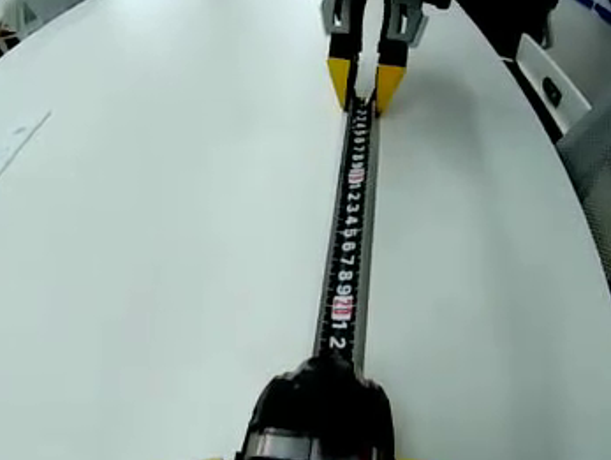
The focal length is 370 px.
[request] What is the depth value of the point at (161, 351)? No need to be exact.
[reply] 19 cm
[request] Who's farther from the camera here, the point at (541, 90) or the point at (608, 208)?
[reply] The point at (541, 90)
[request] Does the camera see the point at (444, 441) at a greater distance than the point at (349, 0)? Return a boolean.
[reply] False
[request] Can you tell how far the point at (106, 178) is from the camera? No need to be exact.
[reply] 28 cm
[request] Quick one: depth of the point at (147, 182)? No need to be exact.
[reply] 28 cm
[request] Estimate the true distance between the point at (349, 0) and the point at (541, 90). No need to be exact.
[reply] 47 cm
